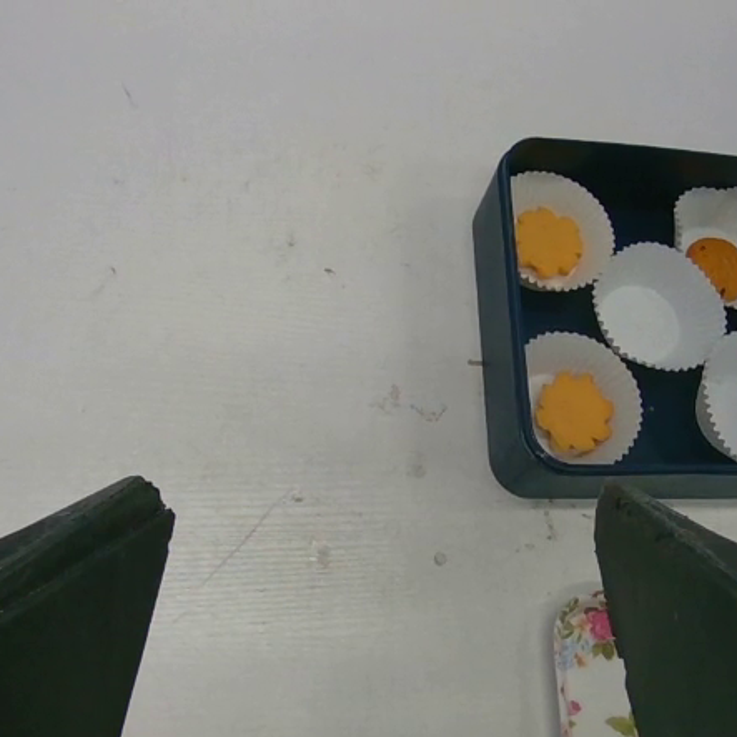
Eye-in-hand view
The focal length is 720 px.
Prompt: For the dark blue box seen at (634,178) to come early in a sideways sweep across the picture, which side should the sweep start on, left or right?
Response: right

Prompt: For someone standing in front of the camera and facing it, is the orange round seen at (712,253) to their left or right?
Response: left

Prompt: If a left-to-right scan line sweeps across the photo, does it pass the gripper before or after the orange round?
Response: before

